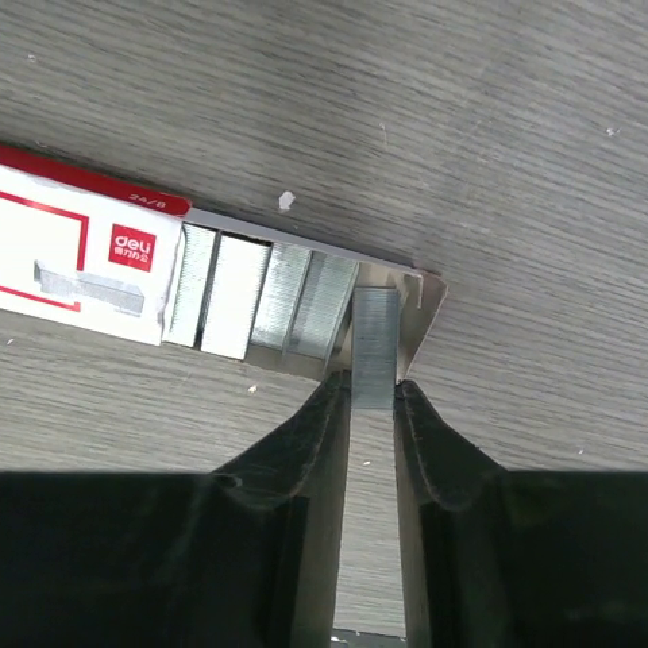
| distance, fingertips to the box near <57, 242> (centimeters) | 8.6 |
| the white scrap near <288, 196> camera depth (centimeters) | 13.3 |
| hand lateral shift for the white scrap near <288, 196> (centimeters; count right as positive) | -2.1 |
